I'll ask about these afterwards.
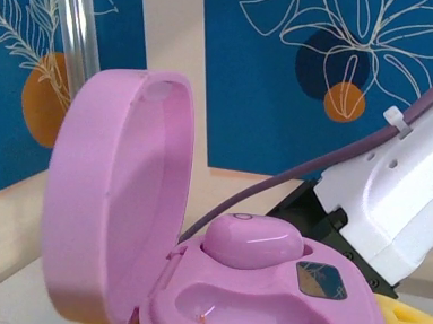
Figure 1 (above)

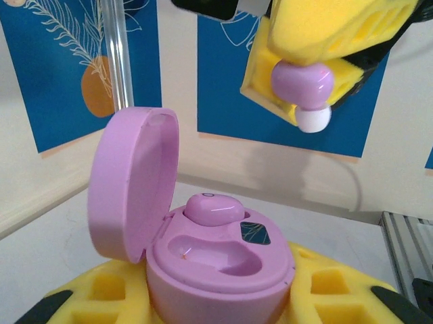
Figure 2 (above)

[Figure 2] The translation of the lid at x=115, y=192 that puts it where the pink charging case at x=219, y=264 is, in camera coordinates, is 0.02 meters to the right, 0.02 meters down and 0.02 meters forward.
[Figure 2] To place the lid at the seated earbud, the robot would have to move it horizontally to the right in the image.
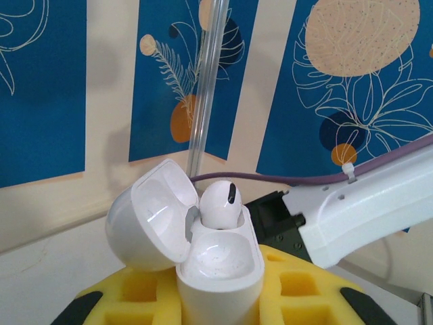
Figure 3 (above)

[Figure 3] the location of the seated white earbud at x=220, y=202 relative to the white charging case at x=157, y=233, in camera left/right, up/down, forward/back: 0.01 meters to the right, 0.00 meters up and 0.02 meters forward
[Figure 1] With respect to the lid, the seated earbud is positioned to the right in the frame.
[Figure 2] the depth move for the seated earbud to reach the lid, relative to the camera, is closer
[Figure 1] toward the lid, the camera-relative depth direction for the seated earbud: closer
